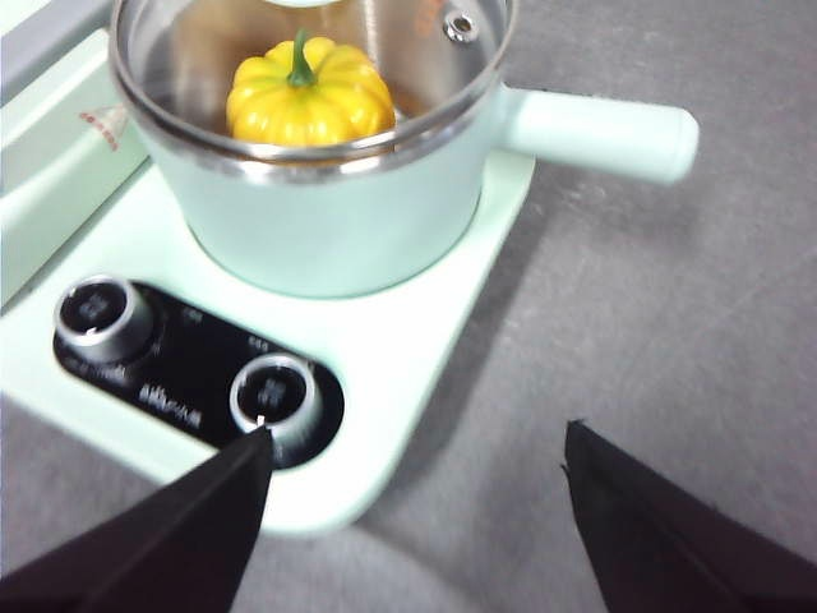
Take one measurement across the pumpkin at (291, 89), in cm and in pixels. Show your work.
True size ~ 7.3 cm
Edge pixels: (229, 93), (386, 84)
Size in pixels = sqrt((386 - 229)**2 + (93 - 84)**2) = 157 px
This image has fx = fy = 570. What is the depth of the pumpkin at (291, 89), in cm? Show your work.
Depth = focal length * true size / size in pixels = 570 * 7.3 / 157 = 26.5 cm
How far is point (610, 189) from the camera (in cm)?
37.6
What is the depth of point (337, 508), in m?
0.220
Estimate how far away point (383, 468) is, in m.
0.228
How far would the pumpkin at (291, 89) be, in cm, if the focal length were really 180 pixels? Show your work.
Depth = focal length * true size / size in pixels = 180 * 7.3 / 157 = 8.4 cm
